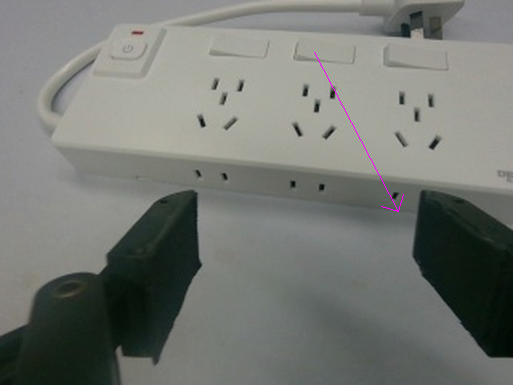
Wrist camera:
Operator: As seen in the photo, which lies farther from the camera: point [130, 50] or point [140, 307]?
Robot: Checking point [130, 50] against point [140, 307], the farther from the camera turns out to be point [130, 50].
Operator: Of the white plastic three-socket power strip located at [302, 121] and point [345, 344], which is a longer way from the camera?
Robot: In this photo, of the white plastic three-socket power strip located at [302, 121] and point [345, 344], the more distant one is the white plastic three-socket power strip located at [302, 121].
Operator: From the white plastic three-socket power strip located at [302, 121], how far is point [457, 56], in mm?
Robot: A string stretched from the white plastic three-socket power strip located at [302, 121] to point [457, 56] would measure 85 mm.
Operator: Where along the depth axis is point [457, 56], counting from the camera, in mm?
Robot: By my estimate, point [457, 56] is 163 mm from the camera.
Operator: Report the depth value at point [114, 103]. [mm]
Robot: From where the picture was taken, point [114, 103] is about 173 mm away.
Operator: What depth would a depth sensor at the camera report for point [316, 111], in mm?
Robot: Relative to the camera, point [316, 111] sits at a depth of 160 mm.
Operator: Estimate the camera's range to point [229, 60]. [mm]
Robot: Point [229, 60] has a depth from the camera of 179 mm.
